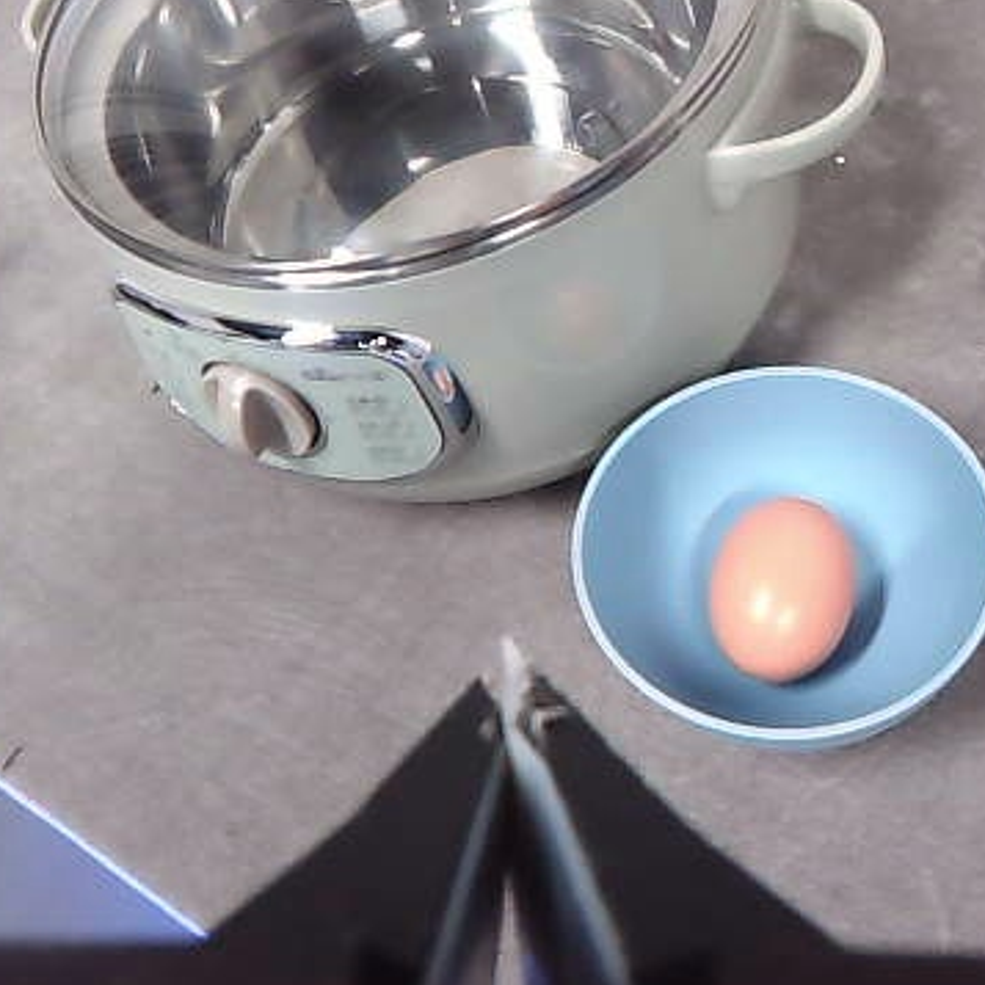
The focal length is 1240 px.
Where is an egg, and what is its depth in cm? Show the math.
Position in the image: (782, 586)
Edges: (780, 498), (780, 680)
Size in the image = 680 - 498 = 182 px
Real size ≈ 5.6 cm
Depth = focal length * real size / size in the image = 1240 * 5.6 / 182 = 38.2 cm
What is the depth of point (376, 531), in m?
0.455
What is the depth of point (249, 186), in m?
0.485
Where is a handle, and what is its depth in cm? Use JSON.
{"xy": [740, 166], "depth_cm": 35.4}
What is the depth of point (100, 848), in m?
0.411
